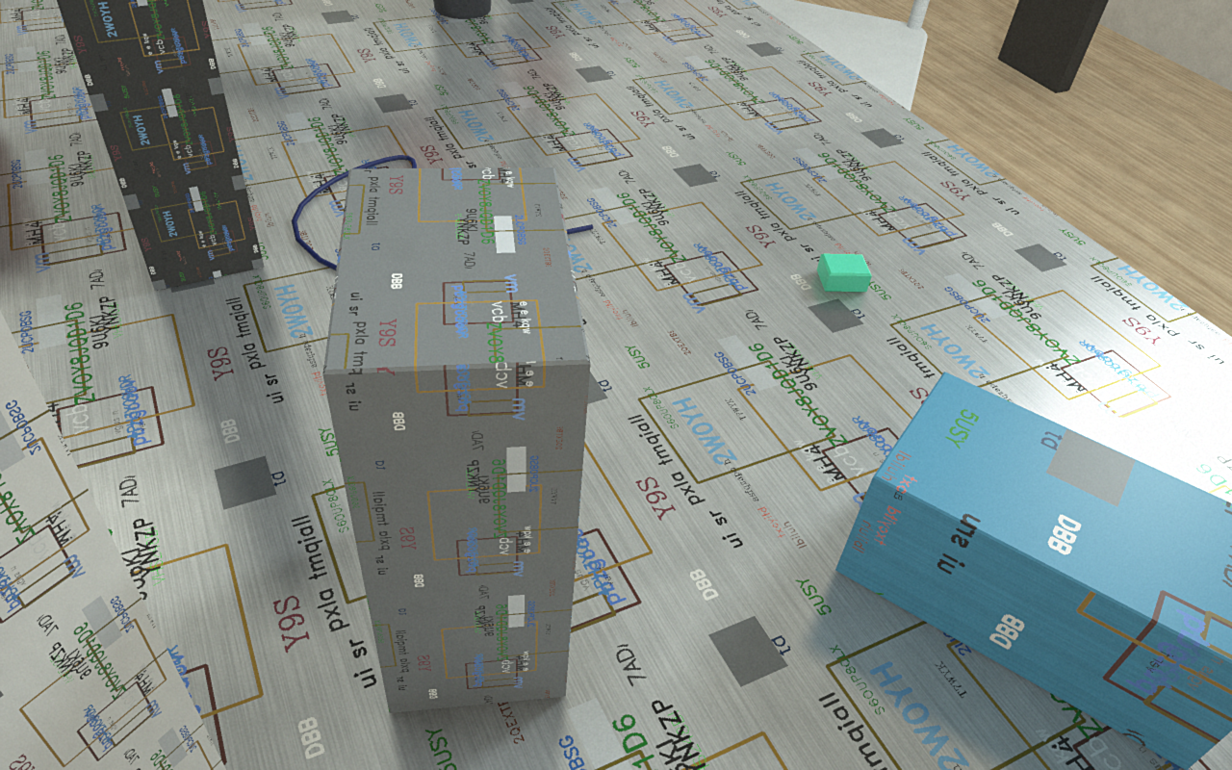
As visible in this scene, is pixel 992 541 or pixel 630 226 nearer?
pixel 992 541

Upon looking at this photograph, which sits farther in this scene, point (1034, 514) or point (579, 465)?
point (1034, 514)

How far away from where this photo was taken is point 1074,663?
0.330 metres

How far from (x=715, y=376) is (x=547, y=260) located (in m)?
0.226

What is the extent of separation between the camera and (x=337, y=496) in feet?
1.274

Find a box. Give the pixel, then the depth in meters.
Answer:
(461, 427), 0.228 meters

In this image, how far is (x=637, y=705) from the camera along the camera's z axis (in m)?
0.330

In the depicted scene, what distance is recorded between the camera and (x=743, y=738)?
0.324m

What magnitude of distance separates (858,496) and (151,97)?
0.365m

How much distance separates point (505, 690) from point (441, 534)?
9.2cm

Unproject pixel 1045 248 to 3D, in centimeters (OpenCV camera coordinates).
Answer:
(26.6, -8.4, 56.9)

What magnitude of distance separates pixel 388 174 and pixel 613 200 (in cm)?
31.2

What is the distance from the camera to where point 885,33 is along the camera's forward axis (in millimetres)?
1768

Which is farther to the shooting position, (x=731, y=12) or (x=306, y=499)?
(x=731, y=12)

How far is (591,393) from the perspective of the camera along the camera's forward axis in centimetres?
44.5

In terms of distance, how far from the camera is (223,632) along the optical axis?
1.110ft

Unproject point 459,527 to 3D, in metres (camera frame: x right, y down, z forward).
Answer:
(-0.043, 0.040, 0.255)

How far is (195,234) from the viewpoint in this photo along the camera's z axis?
46.6cm
